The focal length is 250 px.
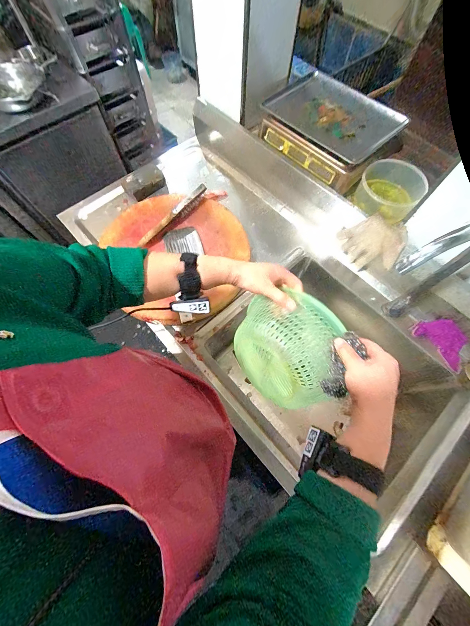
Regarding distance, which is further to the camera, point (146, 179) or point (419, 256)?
point (146, 179)

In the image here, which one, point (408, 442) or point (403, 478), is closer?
point (403, 478)

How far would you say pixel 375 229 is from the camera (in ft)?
2.031

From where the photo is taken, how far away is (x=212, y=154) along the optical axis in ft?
2.994

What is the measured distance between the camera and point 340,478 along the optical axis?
0.903 ft

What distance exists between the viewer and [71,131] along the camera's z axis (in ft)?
3.525

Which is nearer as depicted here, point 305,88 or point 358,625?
point 358,625

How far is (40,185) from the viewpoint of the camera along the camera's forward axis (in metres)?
1.123

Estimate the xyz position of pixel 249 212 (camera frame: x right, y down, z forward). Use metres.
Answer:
(0.047, -0.323, 0.802)

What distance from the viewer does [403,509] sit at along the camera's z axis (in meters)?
0.506

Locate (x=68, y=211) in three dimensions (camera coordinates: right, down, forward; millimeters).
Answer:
(-525, -322, 785)

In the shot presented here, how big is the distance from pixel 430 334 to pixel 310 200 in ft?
1.569

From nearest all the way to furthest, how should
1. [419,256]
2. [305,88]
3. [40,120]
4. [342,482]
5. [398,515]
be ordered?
[342,482]
[419,256]
[398,515]
[305,88]
[40,120]

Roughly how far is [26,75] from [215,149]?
879mm

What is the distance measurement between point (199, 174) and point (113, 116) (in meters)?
0.815

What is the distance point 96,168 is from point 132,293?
120.2 cm

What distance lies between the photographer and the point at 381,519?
511 millimetres

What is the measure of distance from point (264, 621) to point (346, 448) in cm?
16.8

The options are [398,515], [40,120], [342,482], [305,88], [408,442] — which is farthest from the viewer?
[40,120]

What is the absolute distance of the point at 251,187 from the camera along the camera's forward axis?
0.831 m

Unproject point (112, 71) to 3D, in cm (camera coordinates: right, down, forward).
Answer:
(-57.5, -113.8, 117.0)

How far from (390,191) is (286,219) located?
0.291 meters

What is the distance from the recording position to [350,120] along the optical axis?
676 mm
